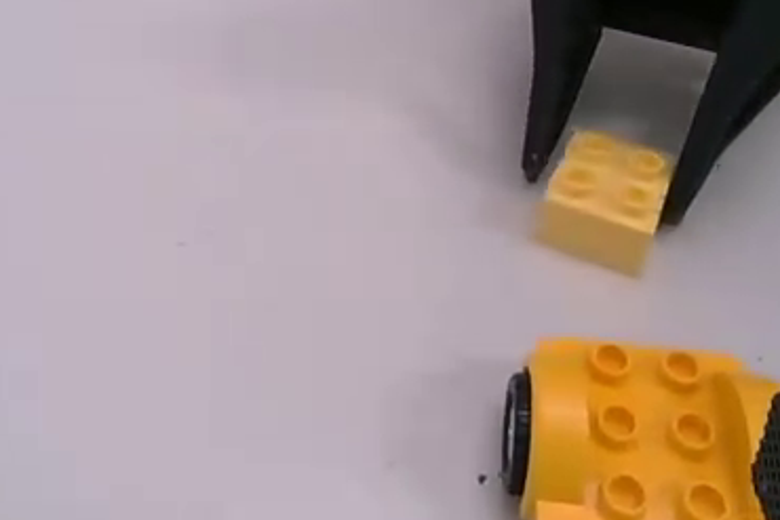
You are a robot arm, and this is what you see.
Q: Quick one: lateral offset from the jaws to the hollow yellow-orange plastic block located at <610, 184>? (in millimetres)
A: right: 70 mm
Q: How far does the hand have to reach forward to get level with the hollow yellow-orange plastic block located at <610, 184>? (in millimetres)
A: 137 mm
